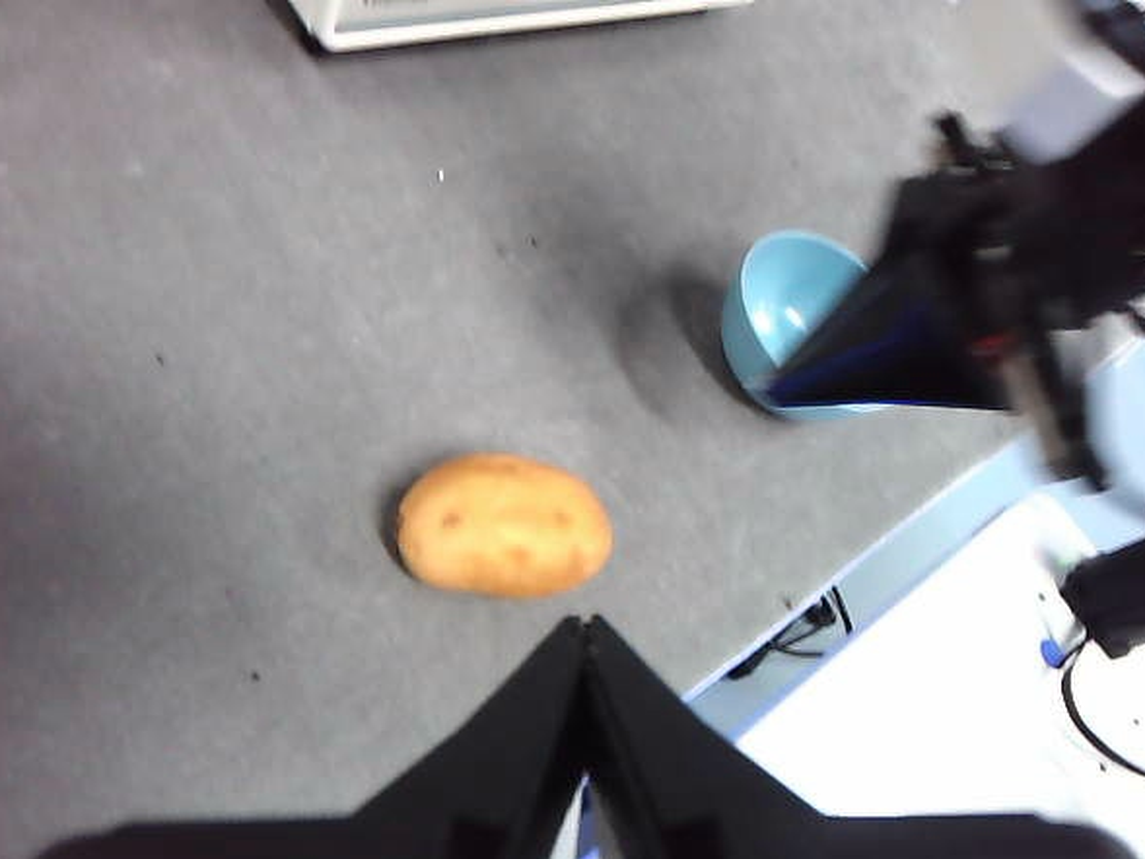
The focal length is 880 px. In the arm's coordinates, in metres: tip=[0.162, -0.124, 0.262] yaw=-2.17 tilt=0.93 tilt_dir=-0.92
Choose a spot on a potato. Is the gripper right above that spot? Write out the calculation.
Potato: pixel (492, 523)
Where the gripper would land: (321, 856)
Error right in the picture ≈ 0.050 m
Error up in the picture ≈ 0.130 m
Picture right, in the arm's axes = (cos(yaw), sin(yaw)) = (cos(-2.17), sin(-2.17)) = (-0.564, -0.826)
Picture up, in the arm's axes = (-sin(yaw), cos(yaw)) = (0.826, -0.564)
Move = error right · picture right + error up · picture up = 0.050 · (-0.564, -0.826) + 0.130 · (0.826, -0.564) = (0.079, -0.115) m
Goal = tip + move = (0.162, -0.124) + (0.079, -0.115) = (0.241, -0.239) m
Length of the move = √(0.079² + (-0.115)²) = 0.140 m
Lined up (within 0.02 m)? 0.140 ≥ 0.02, so no
